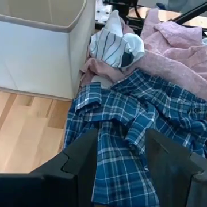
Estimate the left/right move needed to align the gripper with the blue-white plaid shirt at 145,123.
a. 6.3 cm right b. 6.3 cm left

a.

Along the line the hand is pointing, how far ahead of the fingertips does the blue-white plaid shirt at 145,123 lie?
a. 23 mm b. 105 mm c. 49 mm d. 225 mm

d.

